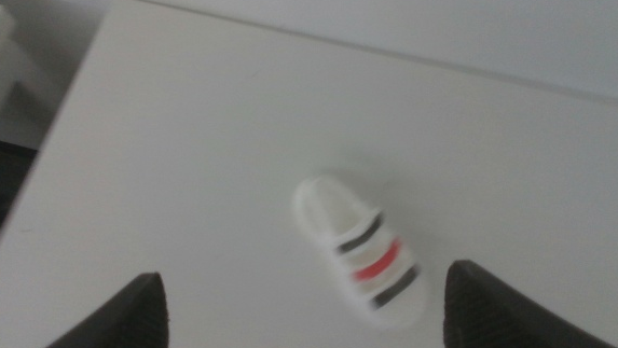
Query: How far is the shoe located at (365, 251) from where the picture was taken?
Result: About 13.2 inches.
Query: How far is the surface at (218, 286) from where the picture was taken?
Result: About 14.5 inches.
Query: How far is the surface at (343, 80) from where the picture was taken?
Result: About 17.0 inches.
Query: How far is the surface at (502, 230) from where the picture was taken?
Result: About 15.2 inches.
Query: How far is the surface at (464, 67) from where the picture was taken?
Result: About 17.4 inches.
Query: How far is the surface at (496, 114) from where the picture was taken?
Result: About 16.6 inches.
